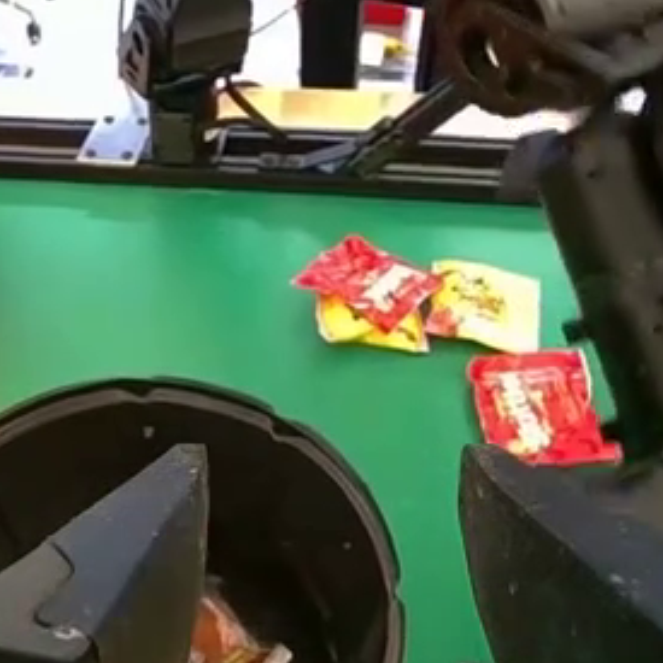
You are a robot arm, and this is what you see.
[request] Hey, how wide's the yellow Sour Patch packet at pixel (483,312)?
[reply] 7.1 centimeters
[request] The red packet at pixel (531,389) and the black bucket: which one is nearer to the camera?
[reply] the black bucket
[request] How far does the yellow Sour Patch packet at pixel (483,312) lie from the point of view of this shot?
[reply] 50.8 centimeters
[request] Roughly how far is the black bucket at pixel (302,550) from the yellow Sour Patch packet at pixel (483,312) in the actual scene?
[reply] 25.2 centimeters
